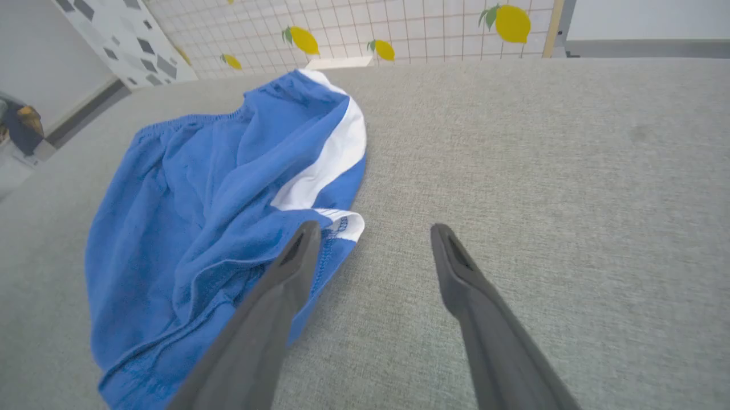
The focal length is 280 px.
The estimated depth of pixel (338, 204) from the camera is 7.8 in.
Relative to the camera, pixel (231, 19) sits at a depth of 34.9 in.
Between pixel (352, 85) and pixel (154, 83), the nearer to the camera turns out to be pixel (352, 85).
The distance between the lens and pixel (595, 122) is 8.2 in.
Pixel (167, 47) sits 41.8 in from the camera.
